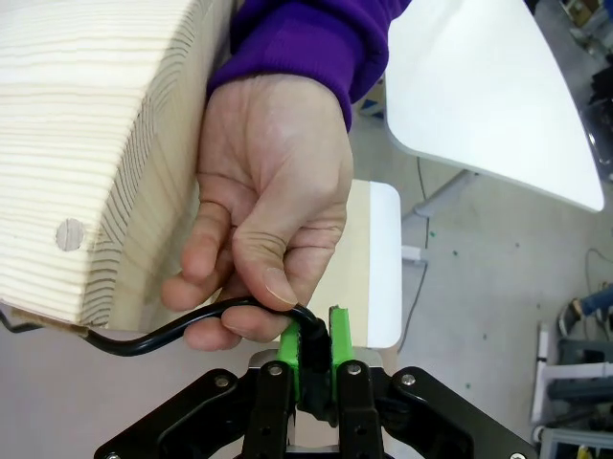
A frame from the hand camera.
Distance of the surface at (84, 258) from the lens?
about 0.07m
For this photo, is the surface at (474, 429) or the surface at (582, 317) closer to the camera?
the surface at (474, 429)
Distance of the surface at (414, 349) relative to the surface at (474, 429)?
about 1.41m
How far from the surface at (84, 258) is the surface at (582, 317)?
about 2.18m
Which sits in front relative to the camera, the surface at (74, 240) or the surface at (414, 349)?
the surface at (74, 240)
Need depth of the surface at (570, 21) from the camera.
about 3.02m
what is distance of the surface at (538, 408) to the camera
about 1.32m
